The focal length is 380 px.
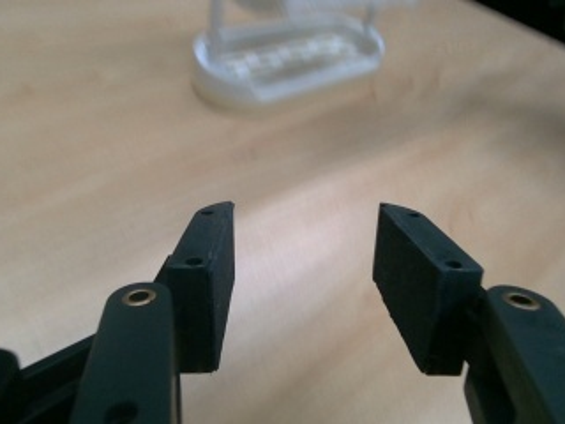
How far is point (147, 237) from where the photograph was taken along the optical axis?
0.580 ft

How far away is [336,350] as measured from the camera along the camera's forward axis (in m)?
0.159

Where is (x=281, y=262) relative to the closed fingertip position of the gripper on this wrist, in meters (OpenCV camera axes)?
(-0.006, 0.022, 0.071)

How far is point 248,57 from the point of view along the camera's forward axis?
11.02 inches

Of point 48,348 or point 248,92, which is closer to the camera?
point 48,348

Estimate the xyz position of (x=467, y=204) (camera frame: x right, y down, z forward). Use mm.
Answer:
(113, -5, 239)

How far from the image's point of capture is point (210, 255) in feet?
0.253

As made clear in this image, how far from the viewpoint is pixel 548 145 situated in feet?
1.008

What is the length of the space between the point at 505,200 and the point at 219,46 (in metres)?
0.214

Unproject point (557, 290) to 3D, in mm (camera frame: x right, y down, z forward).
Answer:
(145, 42, 206)

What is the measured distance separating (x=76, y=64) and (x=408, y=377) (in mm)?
275

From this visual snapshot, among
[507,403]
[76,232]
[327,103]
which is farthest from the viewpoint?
[327,103]

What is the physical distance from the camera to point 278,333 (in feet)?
0.522

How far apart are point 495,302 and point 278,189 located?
0.155m

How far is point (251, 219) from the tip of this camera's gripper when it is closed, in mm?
87

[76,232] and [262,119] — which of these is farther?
[262,119]

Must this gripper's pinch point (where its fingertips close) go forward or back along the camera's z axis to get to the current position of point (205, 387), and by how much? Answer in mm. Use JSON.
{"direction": "forward", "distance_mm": 28}

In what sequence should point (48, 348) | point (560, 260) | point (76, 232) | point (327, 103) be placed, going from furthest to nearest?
point (327, 103), point (560, 260), point (76, 232), point (48, 348)

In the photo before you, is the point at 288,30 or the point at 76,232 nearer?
the point at 76,232

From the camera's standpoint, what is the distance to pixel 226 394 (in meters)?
0.139

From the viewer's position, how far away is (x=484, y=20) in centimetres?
48.3

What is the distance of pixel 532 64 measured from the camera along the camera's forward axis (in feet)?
1.364

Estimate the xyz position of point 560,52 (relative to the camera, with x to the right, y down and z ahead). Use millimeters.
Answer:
(325, -187, 458)

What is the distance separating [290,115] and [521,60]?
1.005ft

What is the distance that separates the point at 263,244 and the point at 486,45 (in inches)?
15.32

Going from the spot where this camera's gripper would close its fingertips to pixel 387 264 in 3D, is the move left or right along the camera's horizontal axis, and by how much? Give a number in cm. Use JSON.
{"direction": "right", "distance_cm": 2.0}

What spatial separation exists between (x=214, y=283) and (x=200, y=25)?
12.39 inches
